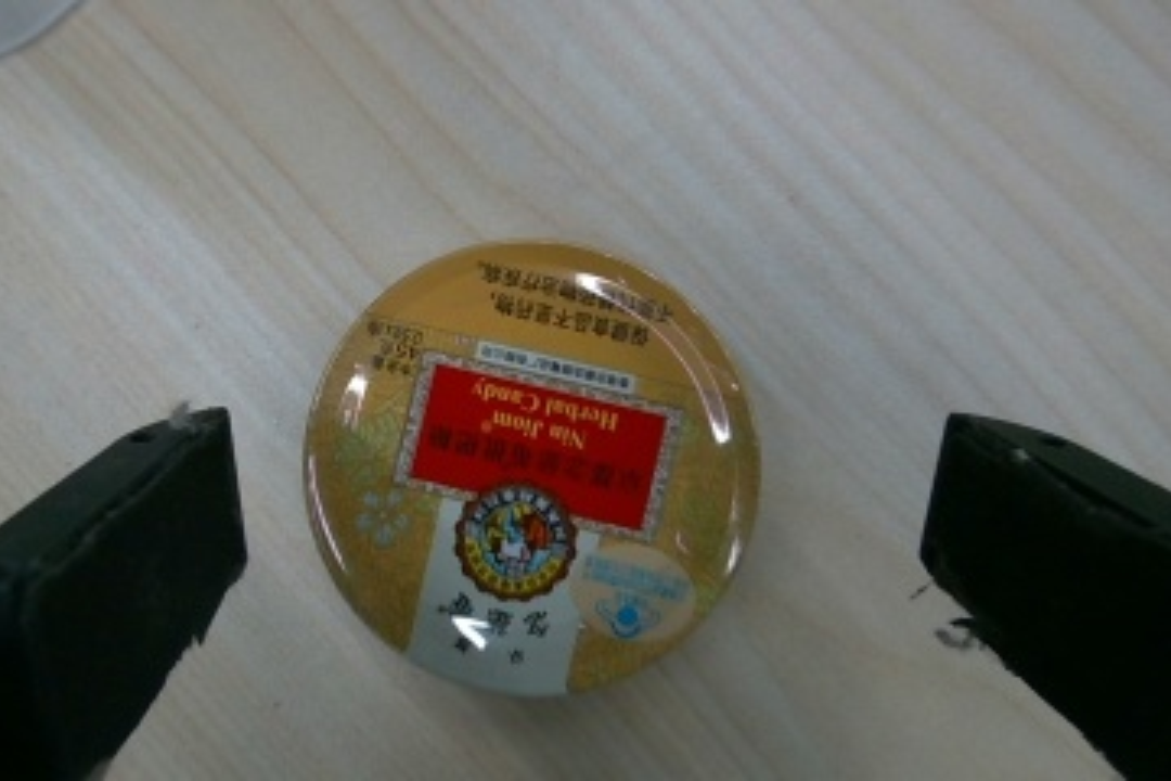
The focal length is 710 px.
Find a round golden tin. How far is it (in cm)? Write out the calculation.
Location: (531, 450)
Opposite edges: (307, 470), (759, 470)
Size in the image = 759 - 307 = 452 px
Real size ≈ 7.2 cm
Distance from the camera = focal length · real size / size in the image = 710 · 7.2 / 452 = 11.3 cm
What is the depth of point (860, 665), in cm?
12.7
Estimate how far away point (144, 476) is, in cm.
7.1
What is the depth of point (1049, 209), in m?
0.129
